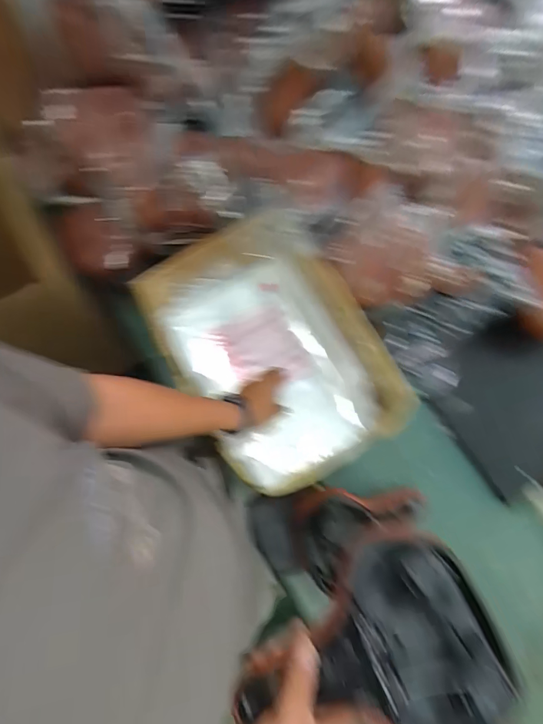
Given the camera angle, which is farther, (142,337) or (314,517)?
(142,337)

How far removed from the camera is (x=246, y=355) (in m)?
0.770

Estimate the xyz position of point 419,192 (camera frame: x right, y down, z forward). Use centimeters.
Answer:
(25.5, -29.4, 66.4)

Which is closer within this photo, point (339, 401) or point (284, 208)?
point (284, 208)

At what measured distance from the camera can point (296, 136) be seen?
59.1cm

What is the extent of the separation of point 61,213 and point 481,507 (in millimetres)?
1017

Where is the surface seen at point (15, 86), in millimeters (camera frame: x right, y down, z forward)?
(-466, -501, 696)

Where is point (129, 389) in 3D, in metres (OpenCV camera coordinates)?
(-0.175, 0.034, 0.472)

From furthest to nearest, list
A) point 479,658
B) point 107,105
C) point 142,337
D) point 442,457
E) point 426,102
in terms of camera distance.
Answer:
point 142,337, point 442,457, point 107,105, point 426,102, point 479,658

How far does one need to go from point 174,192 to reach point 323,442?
0.534 m

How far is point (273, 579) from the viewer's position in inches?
28.58

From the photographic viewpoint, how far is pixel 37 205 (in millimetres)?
783

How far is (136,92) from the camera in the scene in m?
0.657

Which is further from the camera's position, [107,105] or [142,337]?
[142,337]

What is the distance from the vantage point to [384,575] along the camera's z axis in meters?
0.375

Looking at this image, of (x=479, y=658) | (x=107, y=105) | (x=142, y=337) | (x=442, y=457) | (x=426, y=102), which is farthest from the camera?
(x=142, y=337)

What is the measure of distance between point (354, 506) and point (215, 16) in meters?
0.896

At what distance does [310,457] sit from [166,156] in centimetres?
60.1

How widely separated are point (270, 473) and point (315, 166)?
0.518 metres

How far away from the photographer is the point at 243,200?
653mm

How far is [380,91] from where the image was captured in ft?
1.780

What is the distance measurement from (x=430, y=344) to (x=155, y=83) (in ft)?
2.169

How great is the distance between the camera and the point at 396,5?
22.30 inches
